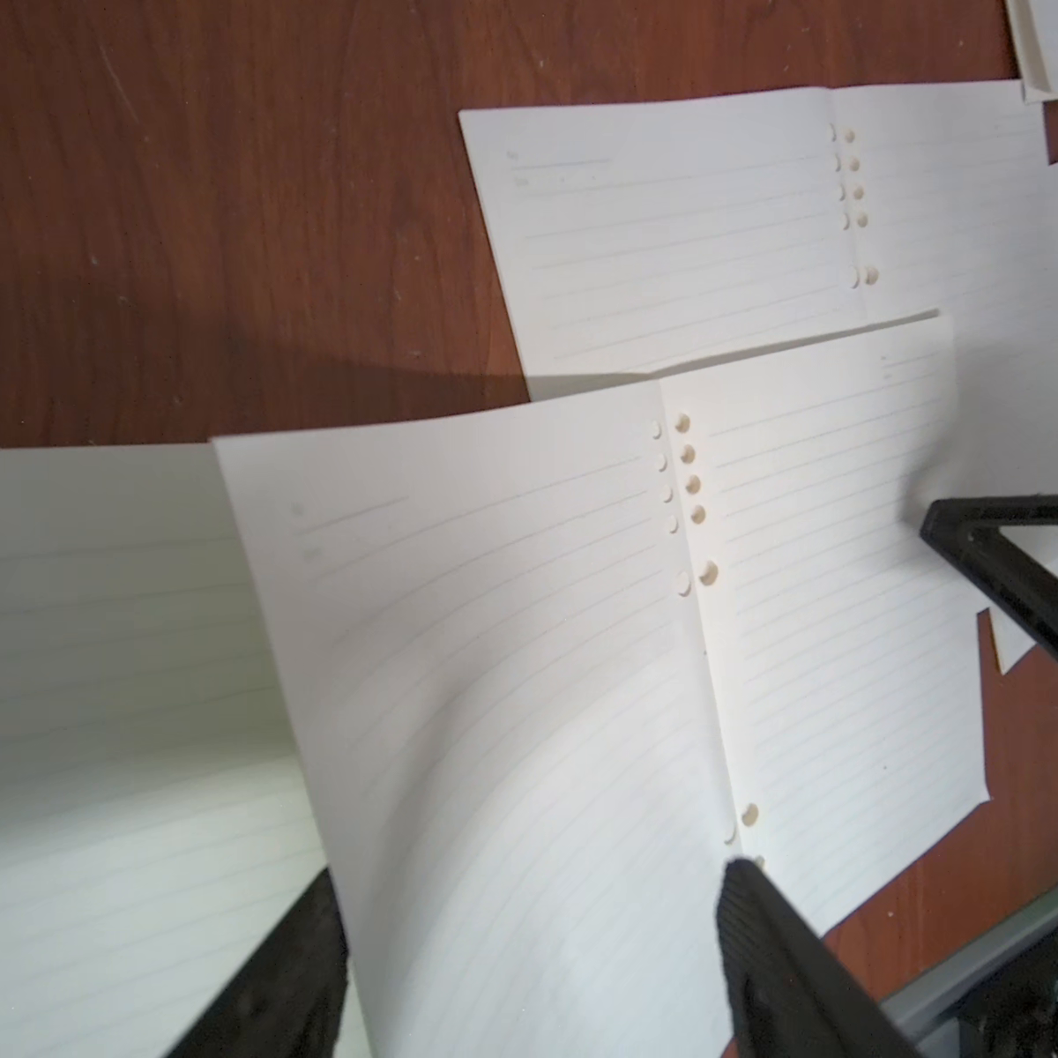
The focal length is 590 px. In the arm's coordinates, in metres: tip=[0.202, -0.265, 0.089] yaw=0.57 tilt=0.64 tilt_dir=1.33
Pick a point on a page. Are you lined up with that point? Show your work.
Page: pixel (101, 843)
Spot straight below the gripper: (420, 729)
Gap right in the image ≈ -0.070 m
Gap up in the image ≈ -0.013 m
Image right, in the arm's axes = (cos(yaw), sin(yaw)) = (cos(0.57), sin(0.57)) = (0.842, 0.540)
Image up, in the arm's axes = (-sin(yaw), cos(yaw)) = (-0.540, 0.842)
Move = gap right * image right + gap up * image up = -0.070 * (0.842, 0.540) + (-0.013) * (-0.540, 0.842) = (-0.052, -0.049) m
Goal = tip + move = (0.202, -0.265) + (-0.052, -0.049) = (0.150, -0.314) m
Distance to move = sqrt((-0.052)^2 + (-0.049)^2) = 0.071 m
Lined up (within 0.02 m)? 0.071 >= 0.02, so no
